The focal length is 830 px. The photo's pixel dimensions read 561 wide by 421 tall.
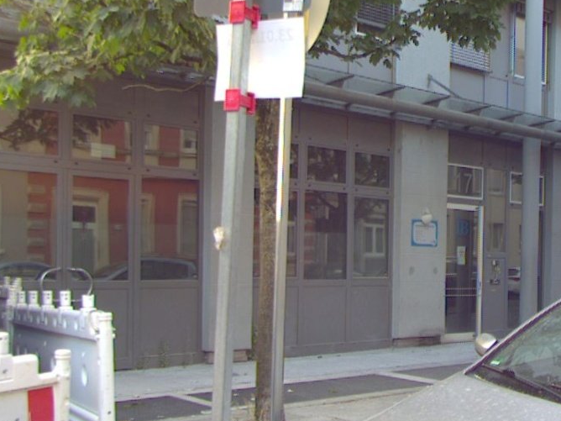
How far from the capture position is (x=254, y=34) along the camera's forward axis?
2445 millimetres

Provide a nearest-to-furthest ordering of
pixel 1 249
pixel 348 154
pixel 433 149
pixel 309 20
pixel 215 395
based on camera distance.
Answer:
pixel 309 20
pixel 215 395
pixel 1 249
pixel 348 154
pixel 433 149

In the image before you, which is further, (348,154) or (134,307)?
(348,154)

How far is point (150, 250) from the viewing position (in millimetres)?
10467

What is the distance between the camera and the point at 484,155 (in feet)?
46.9

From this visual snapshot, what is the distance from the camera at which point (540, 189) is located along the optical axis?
13.8 meters

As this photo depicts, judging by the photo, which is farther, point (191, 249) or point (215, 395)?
point (191, 249)

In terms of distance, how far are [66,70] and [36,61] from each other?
14.8 ft

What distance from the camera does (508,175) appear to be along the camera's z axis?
14.7 meters

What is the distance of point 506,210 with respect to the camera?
56.2 ft

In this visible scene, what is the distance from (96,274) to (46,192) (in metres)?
15.1

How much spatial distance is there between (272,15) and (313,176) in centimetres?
1238

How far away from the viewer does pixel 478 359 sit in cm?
382

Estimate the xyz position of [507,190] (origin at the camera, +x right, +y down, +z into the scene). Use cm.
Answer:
(410, -36, 1470)

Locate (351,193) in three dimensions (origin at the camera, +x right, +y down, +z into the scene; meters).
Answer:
(1.08, -0.24, 12.47)

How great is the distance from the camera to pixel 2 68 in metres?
5.84

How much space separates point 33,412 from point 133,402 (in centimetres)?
123

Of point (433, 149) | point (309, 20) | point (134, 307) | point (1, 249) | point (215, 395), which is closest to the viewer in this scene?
point (309, 20)

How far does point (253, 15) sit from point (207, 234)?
8.54m

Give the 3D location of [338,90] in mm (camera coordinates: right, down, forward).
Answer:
(746, -1462, 10693)

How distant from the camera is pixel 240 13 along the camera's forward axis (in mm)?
2397

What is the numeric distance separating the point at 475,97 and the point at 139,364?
24.3 ft

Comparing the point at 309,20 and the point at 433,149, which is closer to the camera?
the point at 309,20
